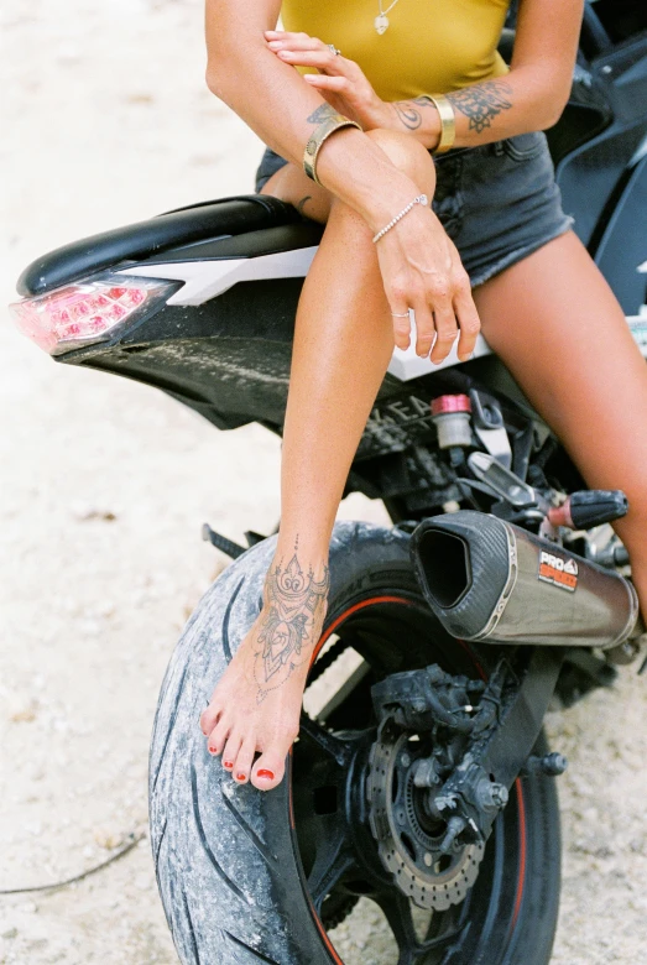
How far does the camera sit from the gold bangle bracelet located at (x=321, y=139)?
about 5.1 feet
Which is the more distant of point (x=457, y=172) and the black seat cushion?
point (x=457, y=172)
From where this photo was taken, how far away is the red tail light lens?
about 5.0 feet
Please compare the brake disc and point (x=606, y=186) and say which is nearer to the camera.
the brake disc
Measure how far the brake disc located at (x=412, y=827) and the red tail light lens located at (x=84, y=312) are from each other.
about 2.2 feet
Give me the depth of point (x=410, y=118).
about 5.4 feet
